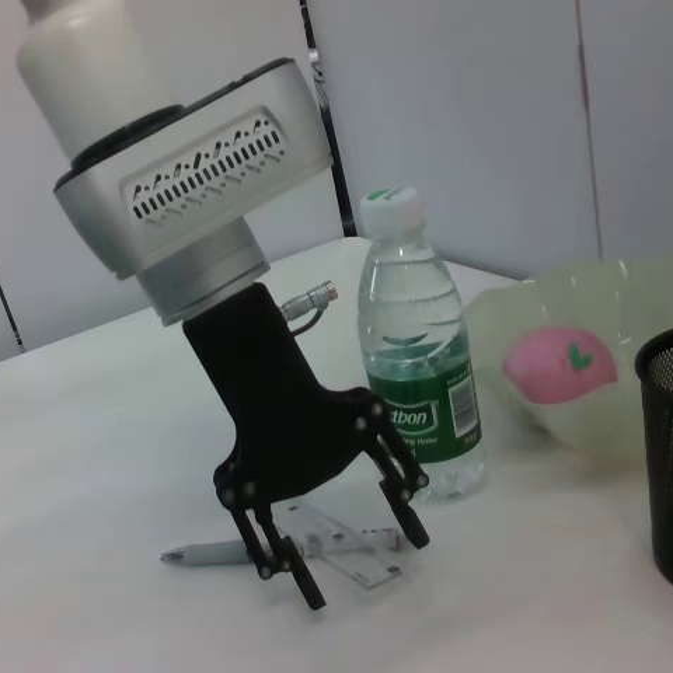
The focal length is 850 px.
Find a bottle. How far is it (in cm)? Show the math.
Pixel: (417, 358)
Edges: (388, 190), (440, 501)
Apparent span = √((440 − 388)² + (501 − 190)²) = 315 px
Actual span ≈ 18.2 cm
Distance from the camera = focal length × actual span / apparent span = 850 × 18.2 / 315 = 49.1 cm
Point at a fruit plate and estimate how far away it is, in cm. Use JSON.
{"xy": [652, 300], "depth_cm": 60.2}
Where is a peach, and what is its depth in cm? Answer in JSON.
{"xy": [561, 368], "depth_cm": 50.8}
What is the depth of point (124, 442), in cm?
66.0
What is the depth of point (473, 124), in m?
0.77
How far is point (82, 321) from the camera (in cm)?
96.3
